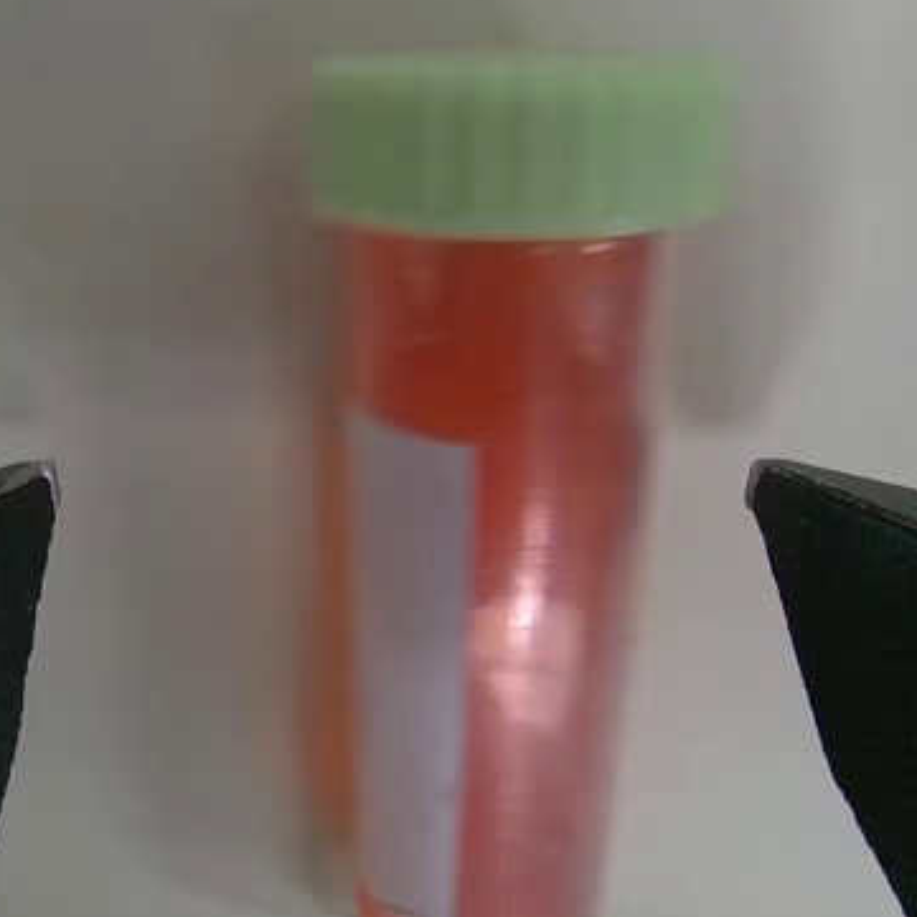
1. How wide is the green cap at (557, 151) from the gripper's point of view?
1.5 cm
